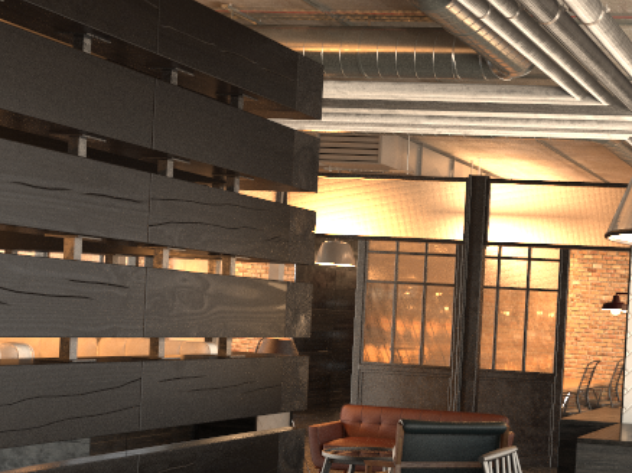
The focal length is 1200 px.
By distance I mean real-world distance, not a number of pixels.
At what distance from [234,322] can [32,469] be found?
142 cm

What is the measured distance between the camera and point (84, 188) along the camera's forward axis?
197 inches

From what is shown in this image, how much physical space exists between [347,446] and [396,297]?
2641mm

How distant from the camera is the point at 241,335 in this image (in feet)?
19.8

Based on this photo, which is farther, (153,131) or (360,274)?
(360,274)

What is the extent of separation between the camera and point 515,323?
11978 mm

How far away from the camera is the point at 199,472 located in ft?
18.8

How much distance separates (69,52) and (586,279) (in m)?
11.4

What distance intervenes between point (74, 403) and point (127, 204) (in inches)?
32.5

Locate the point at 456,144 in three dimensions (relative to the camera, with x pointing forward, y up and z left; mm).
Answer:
(11806, 891, -1333)

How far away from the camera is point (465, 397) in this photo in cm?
1104

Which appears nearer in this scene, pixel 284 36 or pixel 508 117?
pixel 284 36

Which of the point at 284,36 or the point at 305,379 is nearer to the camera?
the point at 305,379

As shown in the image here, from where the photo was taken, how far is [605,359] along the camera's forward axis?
1523 cm

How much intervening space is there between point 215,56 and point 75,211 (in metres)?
1.20

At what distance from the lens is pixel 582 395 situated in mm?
12926

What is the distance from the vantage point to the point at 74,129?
4966 mm

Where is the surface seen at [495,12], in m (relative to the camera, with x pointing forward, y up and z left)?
(5.27, 0.97, -0.76)

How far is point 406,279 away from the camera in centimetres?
1252

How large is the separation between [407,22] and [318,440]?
4382 mm

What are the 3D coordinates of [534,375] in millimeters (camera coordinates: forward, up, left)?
(11831, -1359, -2106)

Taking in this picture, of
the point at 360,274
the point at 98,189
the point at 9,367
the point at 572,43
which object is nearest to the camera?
the point at 9,367

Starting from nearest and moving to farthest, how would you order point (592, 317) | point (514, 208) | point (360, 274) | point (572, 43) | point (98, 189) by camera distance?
point (98, 189) < point (572, 43) < point (514, 208) < point (360, 274) < point (592, 317)
